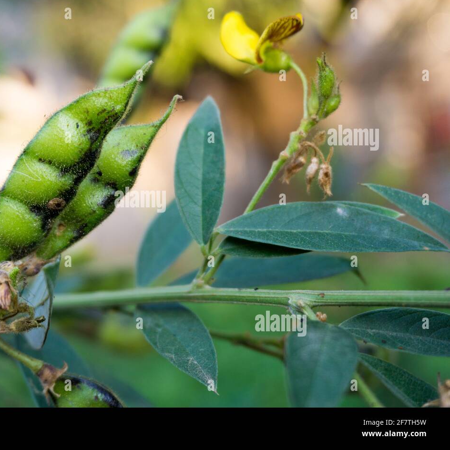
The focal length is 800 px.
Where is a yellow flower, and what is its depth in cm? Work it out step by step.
Location: (251, 40)
Edges: (222, 42), (303, 26)
Apparent size = sqrt((303 - 222)^2 + (42 - 26)^2) = 83 px
Real size: about 2.1 cm
Depth = focal length * real size / apparent size = 800 * 2.1 / 83 = 20.2 cm
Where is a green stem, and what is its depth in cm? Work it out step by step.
Location: (276, 163)
Edges: (206, 282), (306, 80)
Apparent size = sqrt((306 - 206)^2 + (282 - 80)^2) = 225 px
Real size: about 5.4 cm
Depth = focal length * real size / apparent size = 800 * 5.4 / 225 = 19.2 cm
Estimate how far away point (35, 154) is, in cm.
18.9
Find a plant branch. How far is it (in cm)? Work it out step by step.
Location: (251, 342)
Edges: (209, 331), (281, 351)
Apparent size = sqrt((281 - 209)^2 + (351 - 331)^2) = 75 px
Real size: about 2.1 cm
Depth = focal length * real size / apparent size = 800 * 2.1 / 75 = 22.4 cm
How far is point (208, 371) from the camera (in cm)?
18.6
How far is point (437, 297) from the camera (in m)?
0.179
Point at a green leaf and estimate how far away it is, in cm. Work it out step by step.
Location: (274, 271)
Edges: (175, 282), (355, 268)
Apparent size = sqrt((355 - 175)^2 + (282 - 268)^2) = 181 px
Real size: about 5.0 cm
Depth = focal length * real size / apparent size = 800 * 5.0 / 181 = 22.1 cm
